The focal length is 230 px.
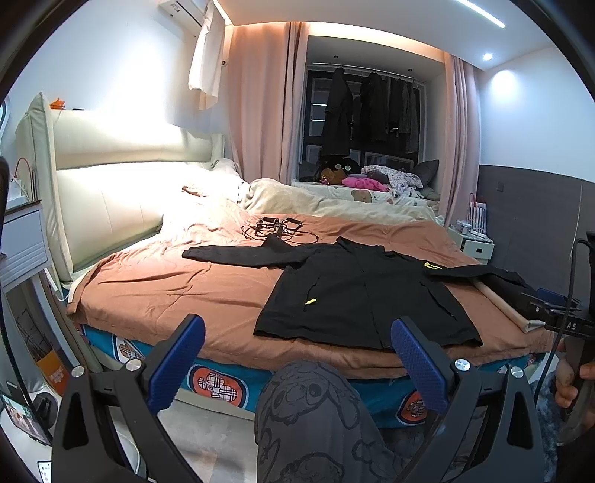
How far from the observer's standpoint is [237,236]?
1063 mm

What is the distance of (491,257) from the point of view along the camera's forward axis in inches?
58.71

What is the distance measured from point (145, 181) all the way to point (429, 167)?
8.669 ft

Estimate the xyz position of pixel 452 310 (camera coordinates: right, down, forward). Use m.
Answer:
(0.420, 0.157, 0.491)

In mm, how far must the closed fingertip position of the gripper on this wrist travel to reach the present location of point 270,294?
478

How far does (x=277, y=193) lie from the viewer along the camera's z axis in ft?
4.733

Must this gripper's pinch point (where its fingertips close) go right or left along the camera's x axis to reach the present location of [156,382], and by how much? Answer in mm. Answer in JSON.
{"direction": "left", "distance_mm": 49}

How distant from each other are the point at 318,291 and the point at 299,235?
0.589 meters

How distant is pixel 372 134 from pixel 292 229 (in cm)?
156.7

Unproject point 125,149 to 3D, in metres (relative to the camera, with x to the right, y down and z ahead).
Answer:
(-0.813, -0.489, 0.793)

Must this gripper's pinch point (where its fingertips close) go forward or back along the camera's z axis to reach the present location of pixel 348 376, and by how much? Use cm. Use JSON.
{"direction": "forward", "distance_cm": 26.9}

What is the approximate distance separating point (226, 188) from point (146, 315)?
3.648 feet

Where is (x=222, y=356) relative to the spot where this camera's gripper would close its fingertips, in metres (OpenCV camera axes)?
(-0.141, 0.171, 0.270)

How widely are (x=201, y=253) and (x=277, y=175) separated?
4.231ft

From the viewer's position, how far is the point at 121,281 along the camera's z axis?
0.538 m

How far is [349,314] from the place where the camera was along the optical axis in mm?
495

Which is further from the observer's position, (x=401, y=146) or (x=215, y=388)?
(x=401, y=146)

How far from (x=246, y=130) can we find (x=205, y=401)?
77.31 inches

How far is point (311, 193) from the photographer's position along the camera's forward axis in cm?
155.4

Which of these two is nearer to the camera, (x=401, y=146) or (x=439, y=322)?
(x=439, y=322)

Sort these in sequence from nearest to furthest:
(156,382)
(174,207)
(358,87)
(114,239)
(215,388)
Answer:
1. (156,382)
2. (215,388)
3. (114,239)
4. (174,207)
5. (358,87)

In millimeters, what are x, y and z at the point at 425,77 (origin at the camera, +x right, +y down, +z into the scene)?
(1591, -2119, 1809)

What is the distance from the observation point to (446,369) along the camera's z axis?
63mm

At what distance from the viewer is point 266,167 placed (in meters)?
1.892

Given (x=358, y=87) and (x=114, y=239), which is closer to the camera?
(x=114, y=239)

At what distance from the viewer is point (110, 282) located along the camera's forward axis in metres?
0.522

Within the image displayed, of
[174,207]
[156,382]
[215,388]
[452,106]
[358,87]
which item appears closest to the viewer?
[156,382]
